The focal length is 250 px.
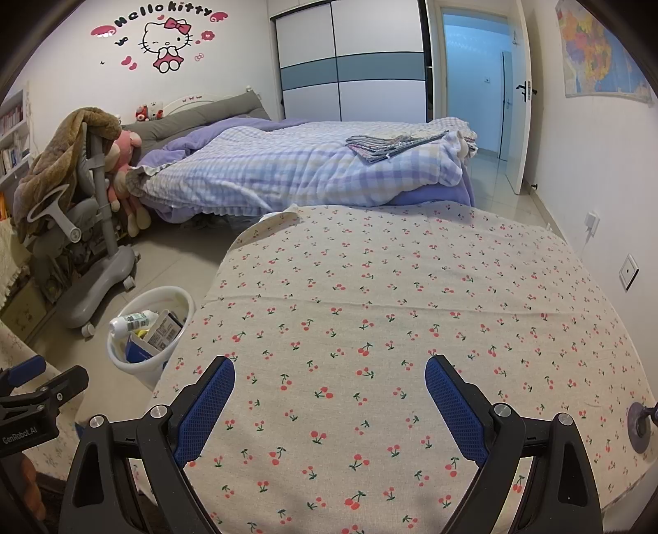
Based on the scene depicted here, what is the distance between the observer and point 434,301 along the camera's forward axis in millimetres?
309

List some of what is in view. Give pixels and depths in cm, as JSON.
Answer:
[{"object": "tablecloth", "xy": [411, 308], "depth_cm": 30.4}]

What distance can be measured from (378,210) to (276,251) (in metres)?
0.238

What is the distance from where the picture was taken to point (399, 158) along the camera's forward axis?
1.486 ft

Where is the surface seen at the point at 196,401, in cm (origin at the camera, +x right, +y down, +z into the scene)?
(-4.7, 3.9, 7.3)

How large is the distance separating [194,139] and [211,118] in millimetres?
557

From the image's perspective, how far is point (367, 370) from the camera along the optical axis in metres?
0.245

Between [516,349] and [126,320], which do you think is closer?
[516,349]

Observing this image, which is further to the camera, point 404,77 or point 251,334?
point 404,77

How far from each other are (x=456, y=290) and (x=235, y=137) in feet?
4.742

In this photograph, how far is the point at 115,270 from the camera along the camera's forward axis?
0.889m

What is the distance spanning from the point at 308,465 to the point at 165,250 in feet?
4.495

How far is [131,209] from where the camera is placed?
1.186 metres

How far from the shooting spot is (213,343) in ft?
0.941

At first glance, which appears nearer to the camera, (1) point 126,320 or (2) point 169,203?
(1) point 126,320

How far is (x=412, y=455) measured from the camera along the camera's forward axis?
0.172 metres

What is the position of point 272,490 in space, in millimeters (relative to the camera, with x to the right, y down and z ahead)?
(-48, 165, 155)

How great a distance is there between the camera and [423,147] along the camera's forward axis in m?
0.446
